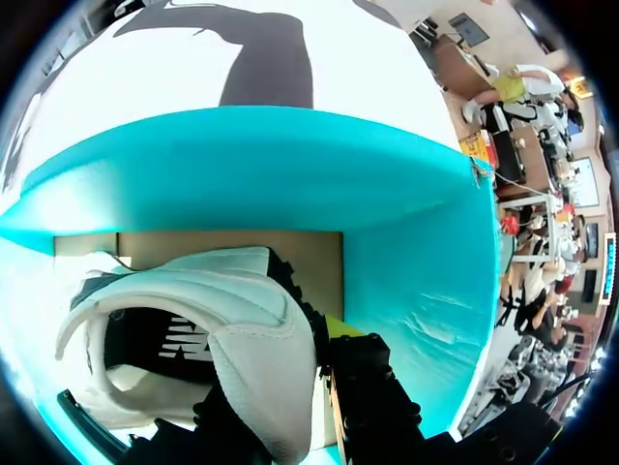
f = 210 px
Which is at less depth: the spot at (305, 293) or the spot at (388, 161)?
The spot at (388, 161)
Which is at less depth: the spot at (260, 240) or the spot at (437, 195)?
The spot at (437, 195)
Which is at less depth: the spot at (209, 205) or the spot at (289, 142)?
The spot at (289, 142)
